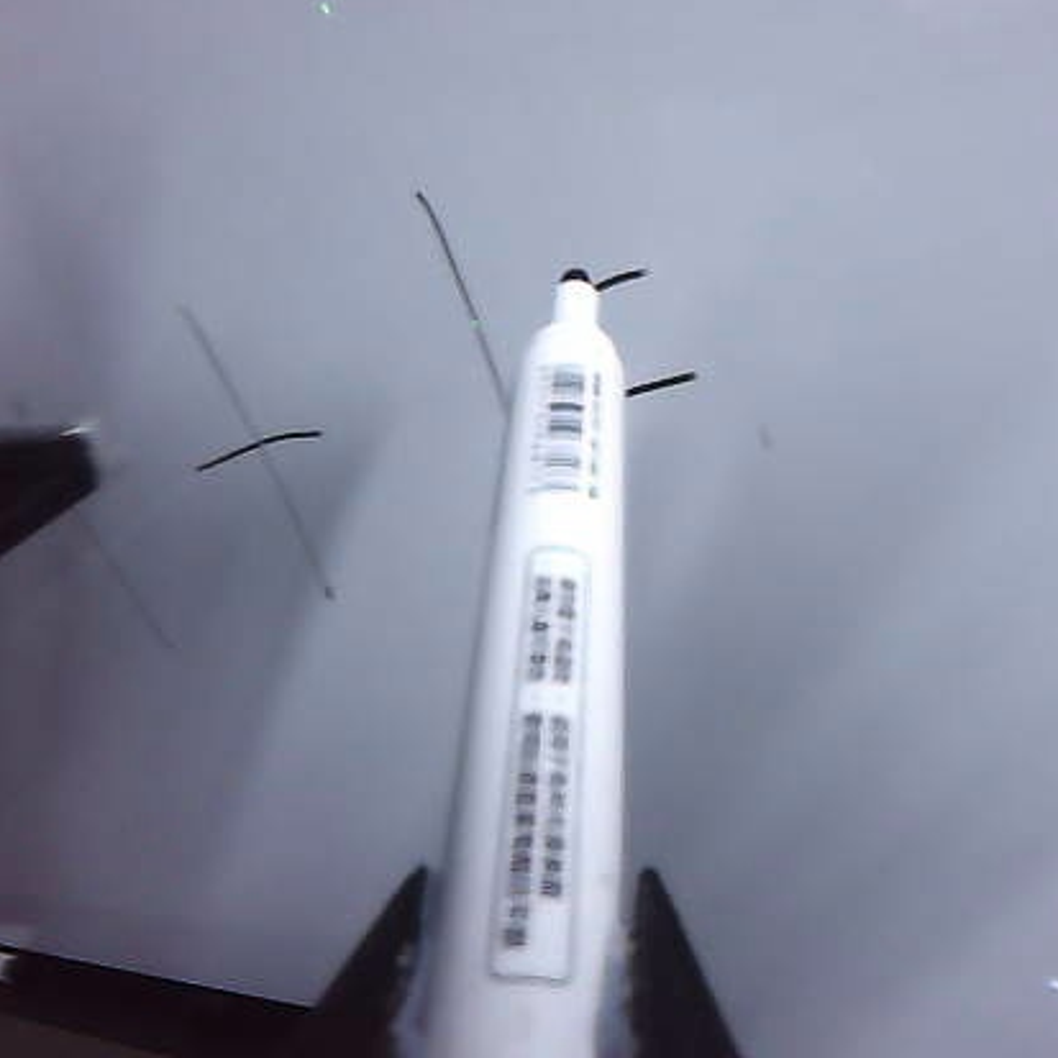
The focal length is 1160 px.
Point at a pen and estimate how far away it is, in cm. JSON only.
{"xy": [541, 672], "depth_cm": 10.6}
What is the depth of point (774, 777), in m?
0.35
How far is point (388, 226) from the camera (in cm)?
30.3
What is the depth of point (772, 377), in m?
0.28
